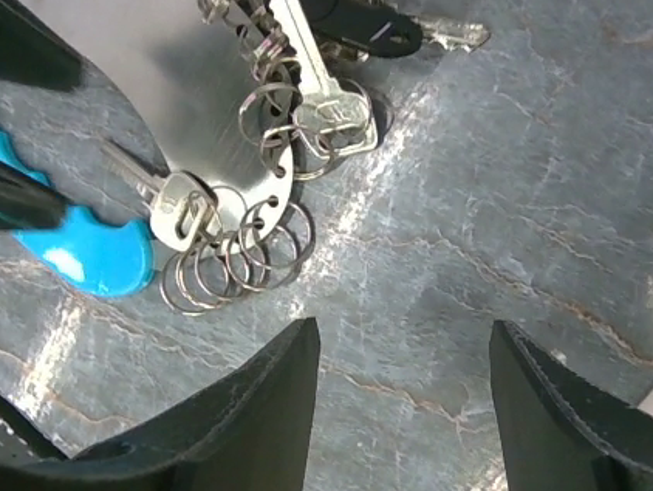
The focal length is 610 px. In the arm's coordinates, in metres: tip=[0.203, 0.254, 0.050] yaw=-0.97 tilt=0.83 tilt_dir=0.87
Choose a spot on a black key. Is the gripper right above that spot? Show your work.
Black key: pixel (369, 27)
Going straight down, the gripper lands at: (440, 308)
Error right in the picture ≈ -0.018 m
Error up in the picture ≈ 0.082 m
Picture right, in the arm's axes = (cos(yaw), sin(yaw)) = (cos(-0.97), sin(-0.97)) = (0.565, -0.825)
Picture up, in the arm's axes = (-sin(yaw), cos(yaw)) = (0.825, 0.565)
Move = error right × picture right + error up × picture up = -0.018 × (0.565, -0.825) + 0.082 × (0.825, 0.565) = (0.057, 0.061) m
Target = tip + move = (0.203, 0.254) + (0.057, 0.061) = (0.260, 0.315) m
Length of the move = √(0.057² + 0.061²) = 0.083 m
Lined up (within 0.02 m)? 0.083 ≥ 0.02, so no
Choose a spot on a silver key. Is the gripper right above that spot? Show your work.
Silver key: pixel (307, 62)
Going straight down, the gripper lands at: (440, 308)
Error right in the picture ≈ -0.033 m
Error up in the picture ≈ 0.071 m
Picture right, in the arm's axes = (cos(yaw), sin(yaw)) = (cos(-0.97), sin(-0.97)) = (0.565, -0.825)
Picture up, in the arm's axes = (-sin(yaw), cos(yaw)) = (0.825, 0.565)
Move = error right × picture right + error up × picture up = -0.033 × (0.565, -0.825) + 0.071 × (0.825, 0.565) = (0.040, 0.067) m
Target = tip + move = (0.203, 0.254) + (0.040, 0.067) = (0.243, 0.321) m
Length of the move = √(0.040² + 0.067²) = 0.078 m
Lined up (within 0.02 m)? 0.078 ≥ 0.02, so no
